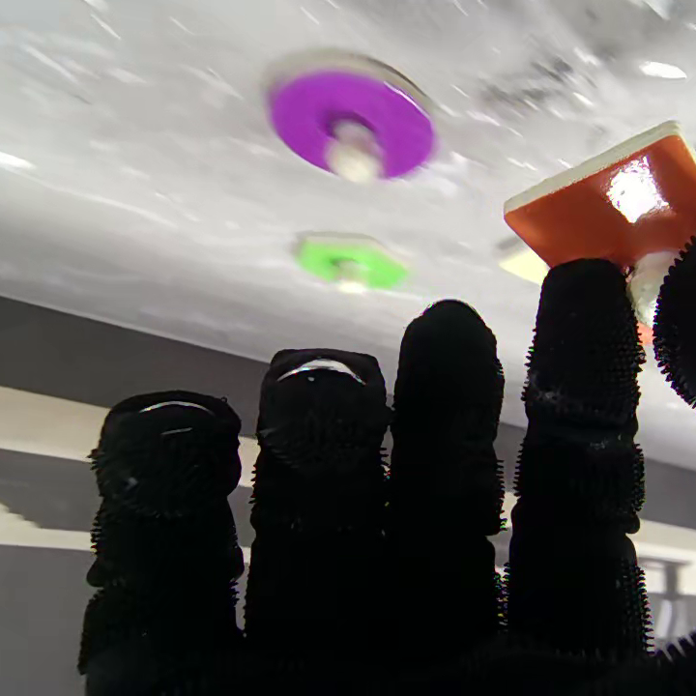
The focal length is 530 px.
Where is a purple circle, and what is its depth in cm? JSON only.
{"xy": [325, 98], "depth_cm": 12.3}
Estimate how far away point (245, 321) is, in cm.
33.7
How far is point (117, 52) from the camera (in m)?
0.120
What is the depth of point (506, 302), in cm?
24.2
